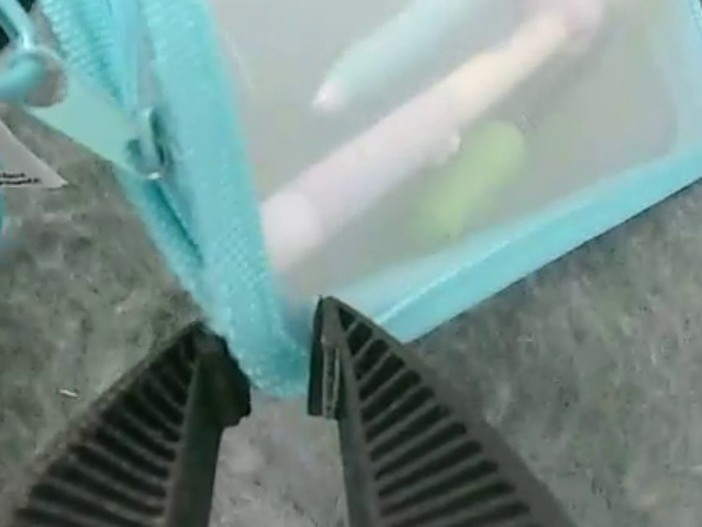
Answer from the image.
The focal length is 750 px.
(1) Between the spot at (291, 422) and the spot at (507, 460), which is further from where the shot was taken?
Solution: The spot at (291, 422).
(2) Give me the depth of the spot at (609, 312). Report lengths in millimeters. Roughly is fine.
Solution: 228 millimetres.
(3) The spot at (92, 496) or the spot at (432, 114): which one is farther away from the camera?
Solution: The spot at (432, 114).
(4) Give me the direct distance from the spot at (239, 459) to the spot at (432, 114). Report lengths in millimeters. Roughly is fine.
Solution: 102 millimetres.
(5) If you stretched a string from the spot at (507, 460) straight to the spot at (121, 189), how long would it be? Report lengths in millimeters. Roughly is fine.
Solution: 139 millimetres.
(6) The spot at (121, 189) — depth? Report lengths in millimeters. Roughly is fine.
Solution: 201 millimetres.
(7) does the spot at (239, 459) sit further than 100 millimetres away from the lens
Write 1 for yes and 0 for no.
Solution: 1
